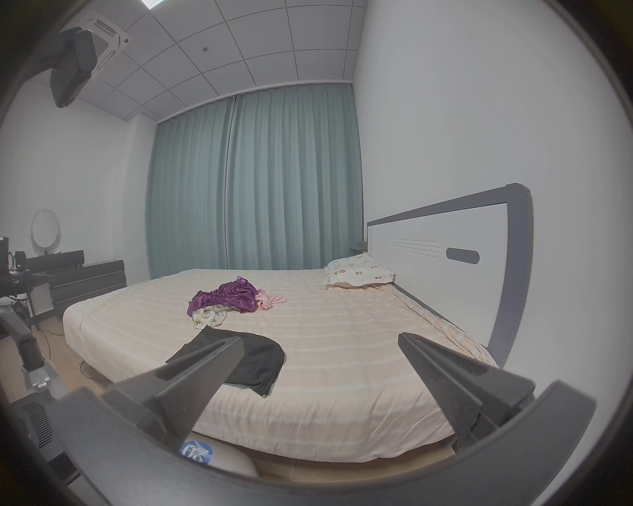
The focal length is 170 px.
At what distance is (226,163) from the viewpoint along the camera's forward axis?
1.92 m

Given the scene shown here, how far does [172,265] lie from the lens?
6.843 feet

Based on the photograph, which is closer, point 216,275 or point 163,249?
point 216,275

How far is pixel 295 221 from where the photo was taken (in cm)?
198.6

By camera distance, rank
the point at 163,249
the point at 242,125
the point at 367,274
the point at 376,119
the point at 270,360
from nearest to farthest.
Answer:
the point at 270,360 < the point at 367,274 < the point at 376,119 < the point at 242,125 < the point at 163,249

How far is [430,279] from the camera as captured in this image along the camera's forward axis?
0.63m

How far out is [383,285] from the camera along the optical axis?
101.5cm

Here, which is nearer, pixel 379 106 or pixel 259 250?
pixel 379 106

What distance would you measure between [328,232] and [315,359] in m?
1.68

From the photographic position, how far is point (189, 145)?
190.0cm

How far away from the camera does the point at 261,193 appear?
1.96m

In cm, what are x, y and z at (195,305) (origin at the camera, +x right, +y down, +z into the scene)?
(-50.4, 21.7, 60.5)

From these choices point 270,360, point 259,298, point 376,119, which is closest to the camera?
point 270,360

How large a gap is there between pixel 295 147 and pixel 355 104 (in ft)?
3.31

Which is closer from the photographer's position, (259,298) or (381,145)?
(259,298)

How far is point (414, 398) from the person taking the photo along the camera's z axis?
0.26 metres

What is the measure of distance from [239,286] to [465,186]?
1042mm

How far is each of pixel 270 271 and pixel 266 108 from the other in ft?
7.06

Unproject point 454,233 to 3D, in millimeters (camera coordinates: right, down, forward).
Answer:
(472, -70, 482)

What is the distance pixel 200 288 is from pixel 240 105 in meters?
2.48

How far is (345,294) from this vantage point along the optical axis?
93.8cm

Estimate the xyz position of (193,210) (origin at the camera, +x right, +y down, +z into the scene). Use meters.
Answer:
(-1.682, -0.596, 1.999)

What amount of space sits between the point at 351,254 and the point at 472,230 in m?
1.67
